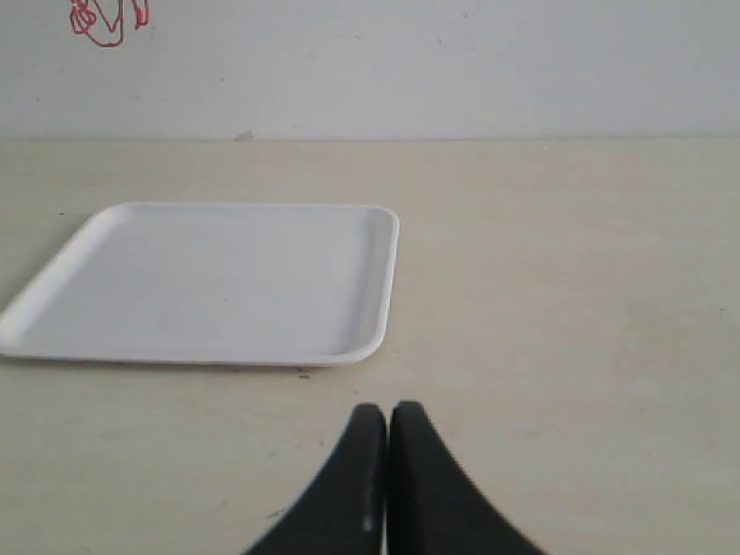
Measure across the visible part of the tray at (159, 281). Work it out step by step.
Real size ≈ 26.4 cm
Edge pixels: (33, 280), (391, 286)
Size in pixels = √((391 - 33)² + (286 - 280)²) = 358 px
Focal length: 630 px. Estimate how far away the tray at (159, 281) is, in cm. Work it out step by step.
Depth = focal length × real size / size in pixels = 630 × 26.4 / 358 = 46.5 cm
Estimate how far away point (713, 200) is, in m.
0.539
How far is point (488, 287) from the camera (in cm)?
45.3
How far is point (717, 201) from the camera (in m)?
0.537
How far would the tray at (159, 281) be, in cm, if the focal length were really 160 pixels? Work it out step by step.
Depth = focal length × real size / size in pixels = 160 × 26.4 / 358 = 11.8 cm
